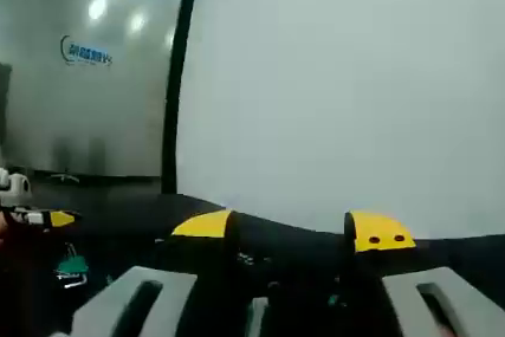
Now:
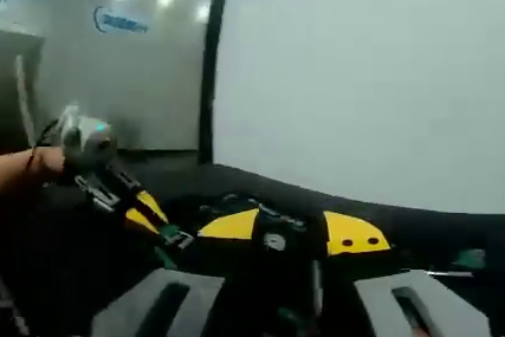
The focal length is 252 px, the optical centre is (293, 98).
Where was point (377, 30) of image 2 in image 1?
[333, 62]
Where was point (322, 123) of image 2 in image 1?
[279, 156]
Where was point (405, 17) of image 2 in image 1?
[361, 48]
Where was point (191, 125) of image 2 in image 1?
[154, 153]
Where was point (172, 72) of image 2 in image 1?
[136, 102]
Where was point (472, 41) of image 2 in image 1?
[430, 71]
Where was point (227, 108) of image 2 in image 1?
[190, 139]
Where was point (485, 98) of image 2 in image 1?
[444, 128]
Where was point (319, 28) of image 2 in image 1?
[277, 61]
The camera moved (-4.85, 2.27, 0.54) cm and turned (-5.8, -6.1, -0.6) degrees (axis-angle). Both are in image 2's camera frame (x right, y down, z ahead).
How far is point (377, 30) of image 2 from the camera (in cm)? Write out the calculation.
In image 1: (333, 62)
Lens distortion: too large to triangulate
Depth by eye: about 65.1 cm
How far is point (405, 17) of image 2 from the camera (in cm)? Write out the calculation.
In image 1: (361, 48)
Lens distortion: too large to triangulate
Depth by eye: about 60.1 cm
